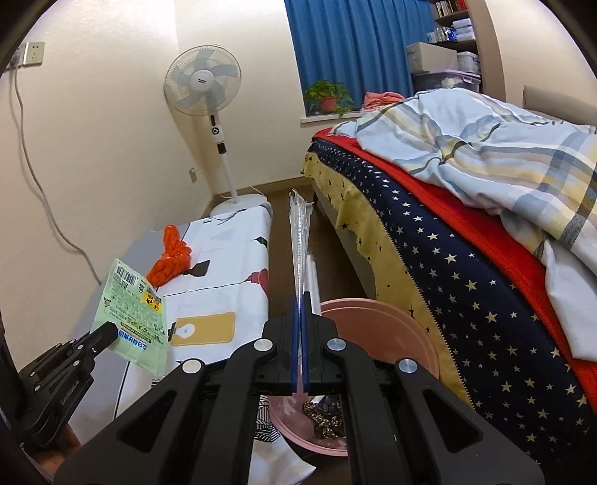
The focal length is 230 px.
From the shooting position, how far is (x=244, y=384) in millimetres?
59

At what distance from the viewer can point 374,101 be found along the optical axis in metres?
1.48

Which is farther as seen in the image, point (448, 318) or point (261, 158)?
point (261, 158)

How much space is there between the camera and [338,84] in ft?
5.03

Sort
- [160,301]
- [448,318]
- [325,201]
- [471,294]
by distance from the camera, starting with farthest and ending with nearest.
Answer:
[325,201]
[160,301]
[448,318]
[471,294]

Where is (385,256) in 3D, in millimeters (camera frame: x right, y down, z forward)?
(150, 19, 374)

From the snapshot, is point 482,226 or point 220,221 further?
point 220,221

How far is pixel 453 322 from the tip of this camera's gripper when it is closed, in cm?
20.5

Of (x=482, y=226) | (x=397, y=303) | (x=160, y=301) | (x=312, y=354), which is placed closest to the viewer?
(x=312, y=354)

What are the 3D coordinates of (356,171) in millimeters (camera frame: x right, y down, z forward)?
(131, -165, 485)

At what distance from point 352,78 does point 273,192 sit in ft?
4.60

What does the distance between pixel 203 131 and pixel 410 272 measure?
1.57m

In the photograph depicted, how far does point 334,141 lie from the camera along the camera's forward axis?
2.321 ft

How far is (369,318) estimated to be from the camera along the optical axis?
1.179 feet

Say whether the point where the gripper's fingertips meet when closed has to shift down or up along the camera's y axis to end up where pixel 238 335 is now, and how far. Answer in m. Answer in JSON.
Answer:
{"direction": "down", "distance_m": 0.091}

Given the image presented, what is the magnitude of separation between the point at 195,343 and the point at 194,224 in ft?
1.49

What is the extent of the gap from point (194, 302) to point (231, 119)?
4.512 feet

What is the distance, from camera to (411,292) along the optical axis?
31.3 centimetres

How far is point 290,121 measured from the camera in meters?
1.42

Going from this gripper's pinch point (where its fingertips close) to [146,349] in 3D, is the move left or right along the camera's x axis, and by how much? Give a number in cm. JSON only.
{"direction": "left", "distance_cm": 16.2}

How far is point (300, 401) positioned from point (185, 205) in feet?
3.62

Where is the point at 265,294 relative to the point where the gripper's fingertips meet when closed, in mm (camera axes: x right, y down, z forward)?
(-54, 44, 240)

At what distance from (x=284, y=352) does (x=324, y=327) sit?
0.02 metres

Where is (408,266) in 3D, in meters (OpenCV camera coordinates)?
(0.156, 0.031, 0.298)

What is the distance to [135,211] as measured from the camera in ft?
2.23

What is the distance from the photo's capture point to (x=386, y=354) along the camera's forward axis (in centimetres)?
35.5

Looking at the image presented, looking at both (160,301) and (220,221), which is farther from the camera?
(220,221)
